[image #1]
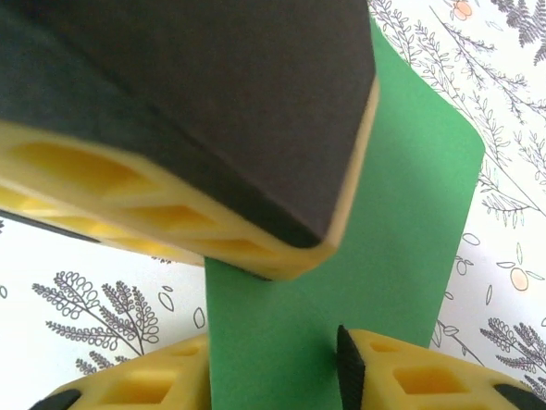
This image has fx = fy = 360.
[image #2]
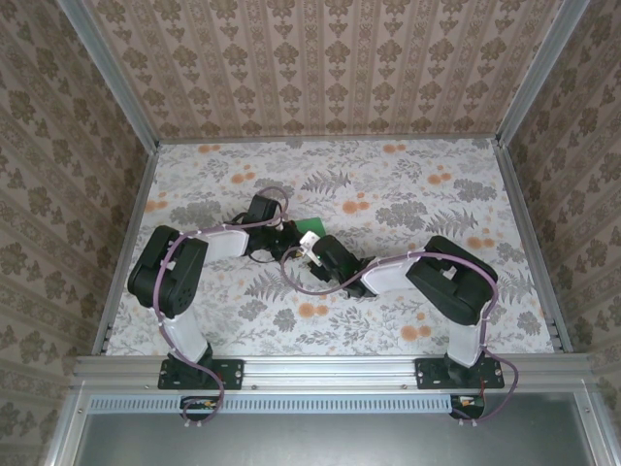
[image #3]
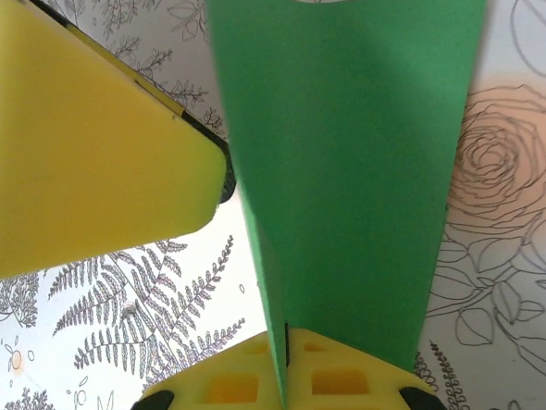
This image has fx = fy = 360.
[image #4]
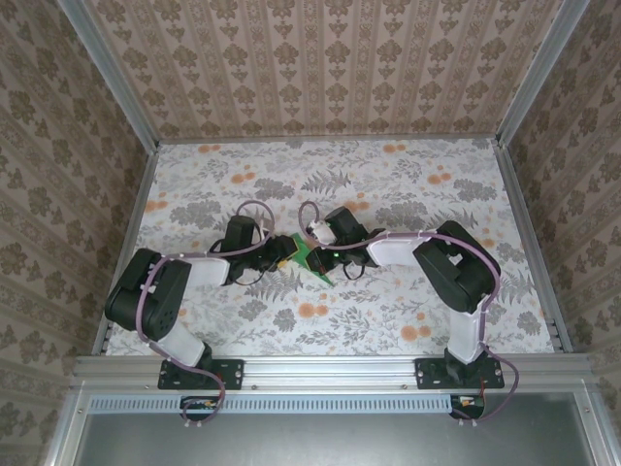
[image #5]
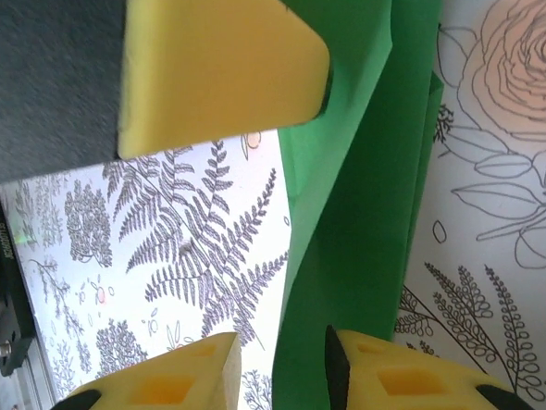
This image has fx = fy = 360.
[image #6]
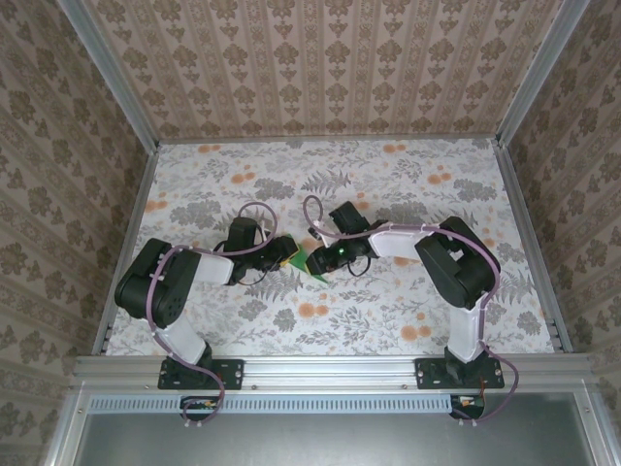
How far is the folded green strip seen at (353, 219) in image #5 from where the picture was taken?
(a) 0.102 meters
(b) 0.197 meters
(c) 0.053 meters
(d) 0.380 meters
a

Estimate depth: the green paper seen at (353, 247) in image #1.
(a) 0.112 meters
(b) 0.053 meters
a

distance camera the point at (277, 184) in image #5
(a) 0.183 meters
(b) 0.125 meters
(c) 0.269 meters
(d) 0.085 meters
b

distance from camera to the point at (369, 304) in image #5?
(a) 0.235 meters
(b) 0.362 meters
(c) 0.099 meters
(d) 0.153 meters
c

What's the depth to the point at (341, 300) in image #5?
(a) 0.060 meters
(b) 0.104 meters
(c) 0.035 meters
b

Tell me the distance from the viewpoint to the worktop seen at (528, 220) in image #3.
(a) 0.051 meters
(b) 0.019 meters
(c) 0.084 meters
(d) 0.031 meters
c

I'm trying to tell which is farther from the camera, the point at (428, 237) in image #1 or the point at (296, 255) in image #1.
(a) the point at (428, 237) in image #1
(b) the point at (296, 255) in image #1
a

